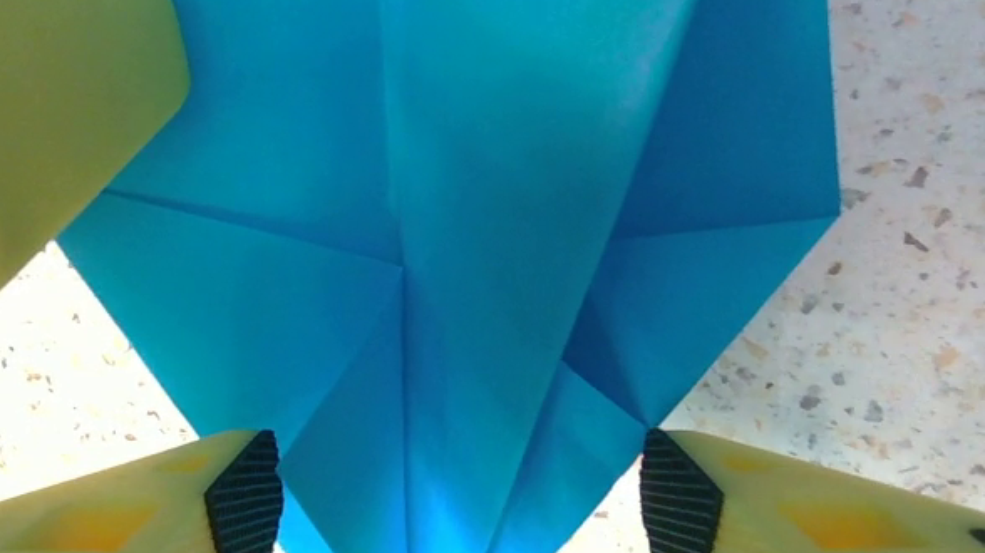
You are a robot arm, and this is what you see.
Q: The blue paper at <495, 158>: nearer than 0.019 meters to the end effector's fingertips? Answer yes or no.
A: No
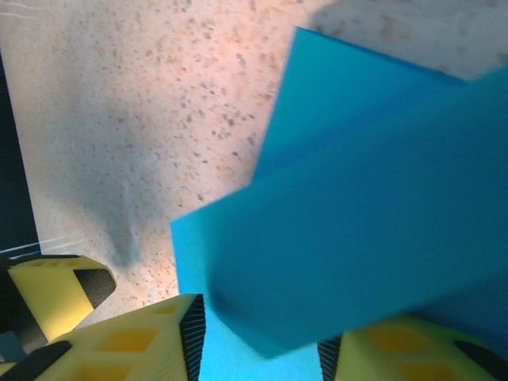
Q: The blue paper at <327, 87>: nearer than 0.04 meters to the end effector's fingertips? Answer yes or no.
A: No
